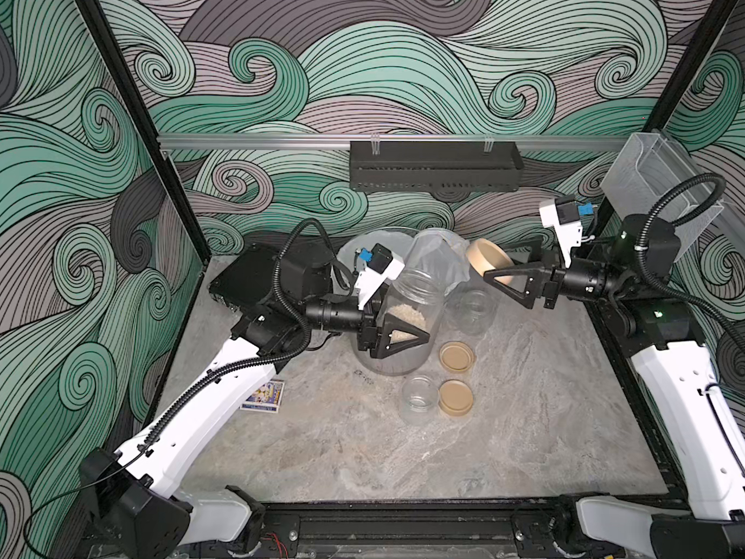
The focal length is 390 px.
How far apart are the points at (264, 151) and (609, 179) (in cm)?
87.6
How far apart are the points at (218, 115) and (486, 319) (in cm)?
82.4
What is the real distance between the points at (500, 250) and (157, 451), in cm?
52.7
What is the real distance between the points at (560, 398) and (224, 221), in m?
1.04
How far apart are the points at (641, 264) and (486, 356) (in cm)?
56.7
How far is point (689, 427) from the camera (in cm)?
42.0
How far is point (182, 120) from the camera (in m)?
0.95
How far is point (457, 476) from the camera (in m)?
0.82
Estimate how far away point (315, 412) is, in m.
0.92
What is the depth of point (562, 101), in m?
0.92
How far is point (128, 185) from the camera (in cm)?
90.1
